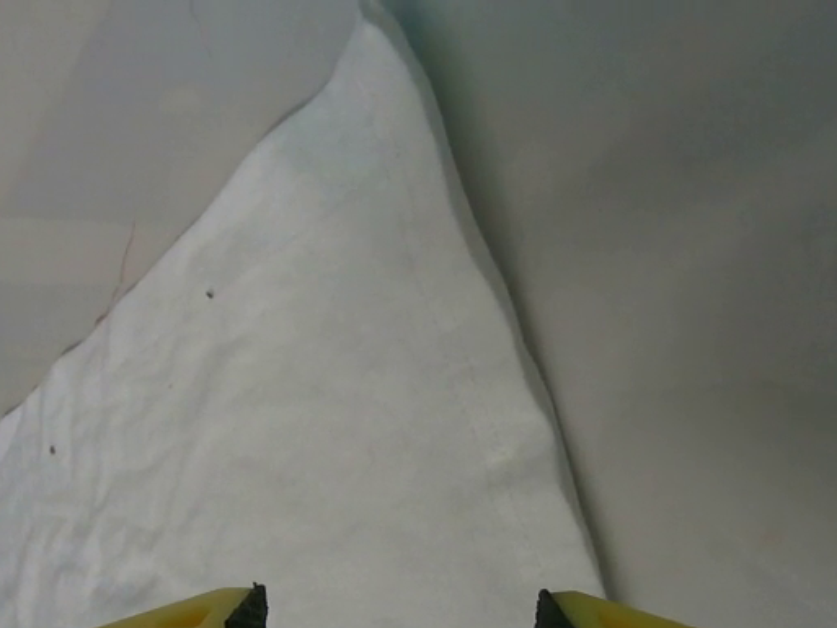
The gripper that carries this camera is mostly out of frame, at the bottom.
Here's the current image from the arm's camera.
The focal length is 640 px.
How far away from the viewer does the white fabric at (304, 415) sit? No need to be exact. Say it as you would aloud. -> Eighteen centimetres
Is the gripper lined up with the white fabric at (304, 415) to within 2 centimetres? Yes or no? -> No
